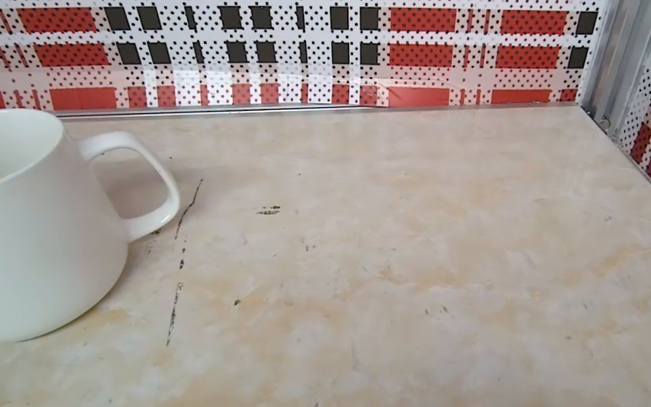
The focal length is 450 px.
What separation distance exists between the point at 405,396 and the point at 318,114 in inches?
11.24

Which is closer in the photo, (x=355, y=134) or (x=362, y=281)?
(x=362, y=281)

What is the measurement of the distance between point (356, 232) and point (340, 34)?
24.3 centimetres

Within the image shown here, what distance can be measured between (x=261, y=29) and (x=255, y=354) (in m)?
0.334

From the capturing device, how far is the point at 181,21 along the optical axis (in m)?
0.471

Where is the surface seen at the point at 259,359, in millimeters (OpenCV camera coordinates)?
(-33, 76, 240)

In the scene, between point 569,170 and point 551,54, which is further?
point 551,54

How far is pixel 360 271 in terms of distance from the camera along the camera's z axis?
0.281m

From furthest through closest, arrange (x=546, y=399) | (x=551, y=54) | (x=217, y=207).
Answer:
(x=551, y=54) > (x=217, y=207) > (x=546, y=399)

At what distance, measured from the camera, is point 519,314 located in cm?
24.6

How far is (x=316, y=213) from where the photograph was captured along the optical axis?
1.069 feet

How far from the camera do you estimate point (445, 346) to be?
0.235 meters

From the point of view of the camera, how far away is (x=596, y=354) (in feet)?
0.729

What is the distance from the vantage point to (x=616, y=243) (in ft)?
0.924

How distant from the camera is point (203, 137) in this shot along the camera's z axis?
418 millimetres

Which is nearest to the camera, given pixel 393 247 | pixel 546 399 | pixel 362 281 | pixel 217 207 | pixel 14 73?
pixel 546 399

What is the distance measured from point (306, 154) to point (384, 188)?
0.260 feet

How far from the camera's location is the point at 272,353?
0.791 feet

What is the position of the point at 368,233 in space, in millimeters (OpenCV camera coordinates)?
(32, 19, 307)

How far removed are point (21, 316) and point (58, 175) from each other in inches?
2.74

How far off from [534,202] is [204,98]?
14.33 inches

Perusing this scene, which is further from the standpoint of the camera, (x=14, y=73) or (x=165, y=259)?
(x=14, y=73)

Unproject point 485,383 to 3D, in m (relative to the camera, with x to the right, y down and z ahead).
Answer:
(0.081, 0.085, 0.217)
